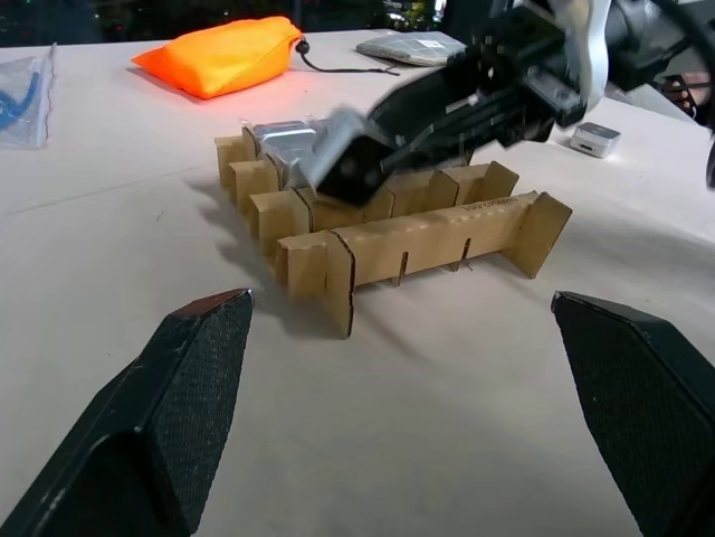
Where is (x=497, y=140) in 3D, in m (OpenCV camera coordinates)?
(0.070, -0.065, 0.225)

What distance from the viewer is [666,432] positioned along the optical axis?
0.065m

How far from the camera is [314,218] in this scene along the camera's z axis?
24.5 centimetres

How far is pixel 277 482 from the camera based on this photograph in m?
0.158

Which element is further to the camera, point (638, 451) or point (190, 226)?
point (190, 226)

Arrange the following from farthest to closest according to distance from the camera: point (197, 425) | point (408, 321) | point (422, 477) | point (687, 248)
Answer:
point (687, 248)
point (408, 321)
point (422, 477)
point (197, 425)

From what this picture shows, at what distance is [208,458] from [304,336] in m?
0.145

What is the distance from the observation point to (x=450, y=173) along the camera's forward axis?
0.303 meters

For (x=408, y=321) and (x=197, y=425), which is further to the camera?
(x=408, y=321)

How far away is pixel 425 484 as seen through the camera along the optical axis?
0.165 meters

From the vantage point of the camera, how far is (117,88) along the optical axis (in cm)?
47.0

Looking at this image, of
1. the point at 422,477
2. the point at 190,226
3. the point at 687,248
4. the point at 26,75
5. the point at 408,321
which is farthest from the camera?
the point at 26,75

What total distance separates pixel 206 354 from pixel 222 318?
0.034 ft

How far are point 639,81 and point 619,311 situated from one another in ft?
0.674

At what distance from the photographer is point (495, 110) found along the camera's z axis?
209mm

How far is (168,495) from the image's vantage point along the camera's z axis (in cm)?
6.2

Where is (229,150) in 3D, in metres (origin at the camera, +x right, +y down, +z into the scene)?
(-0.094, -0.085, 0.320)

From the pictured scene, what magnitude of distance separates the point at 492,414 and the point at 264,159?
20.1 cm

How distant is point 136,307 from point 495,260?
0.217 meters

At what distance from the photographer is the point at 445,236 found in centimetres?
25.4

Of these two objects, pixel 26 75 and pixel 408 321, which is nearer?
pixel 408 321

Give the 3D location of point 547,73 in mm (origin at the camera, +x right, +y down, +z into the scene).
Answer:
(86, -89, 202)

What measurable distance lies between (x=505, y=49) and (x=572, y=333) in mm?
161
